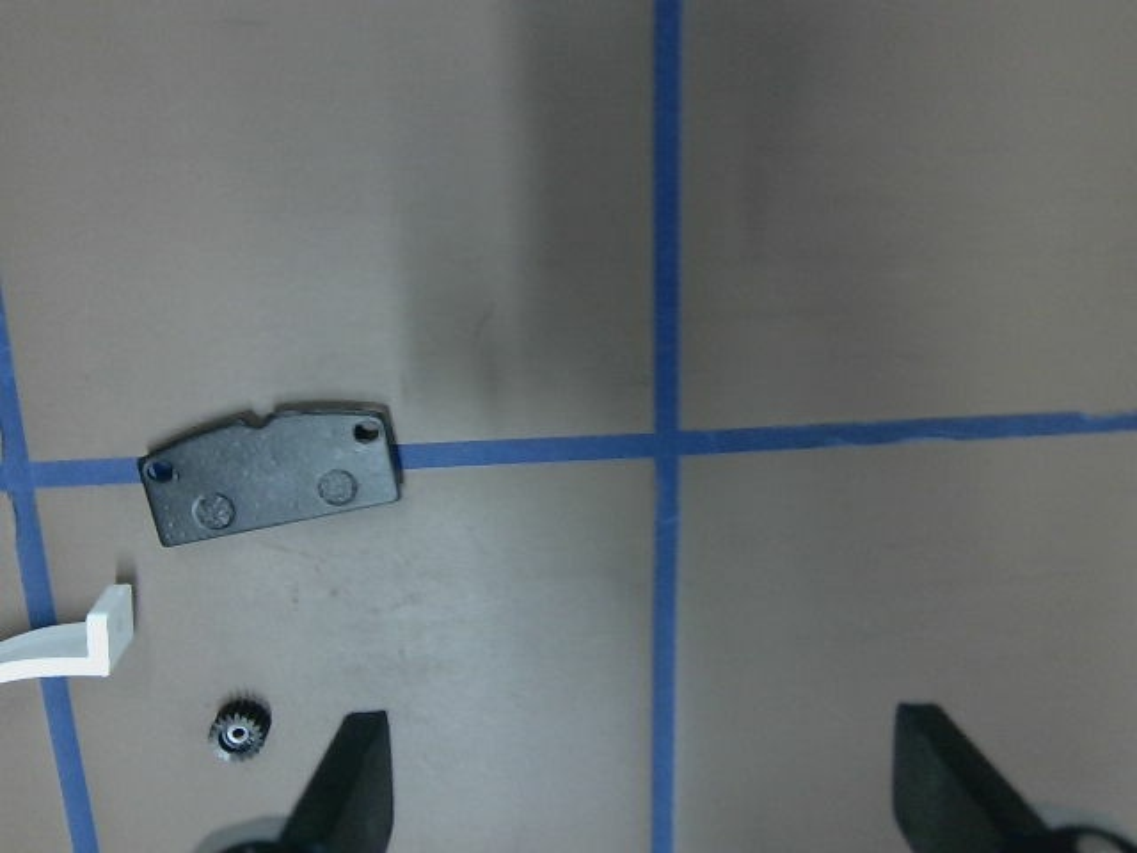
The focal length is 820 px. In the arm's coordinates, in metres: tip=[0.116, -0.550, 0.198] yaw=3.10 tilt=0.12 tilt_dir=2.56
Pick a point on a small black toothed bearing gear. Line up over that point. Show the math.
Small black toothed bearing gear: pixel (238, 729)
Going straight down, the gripper lands at: (561, 499)
Offset right in the image ≈ -0.132 m
Offset up in the image ≈ -0.090 m
Image right, in the arm's axes = (cos(yaw), sin(yaw)) = (cos(3.10), sin(3.10)) = (-0.999, 0.042)
Image up, in the arm's axes = (-sin(yaw), cos(yaw)) = (-0.042, -0.999)
Move = offset right · image right + offset up · image up = -0.132 · (-0.999, 0.042) + (-0.090) · (-0.042, -0.999) = (0.136, 0.084) m
Target = tip + move = (0.116, -0.550) + (0.136, 0.084) = (0.252, -0.466) m
Distance to move = √(0.136² + 0.084²) = 0.160 m
Lined up before moving (within 0.02 m)? 0.160 ≥ 0.02, so no
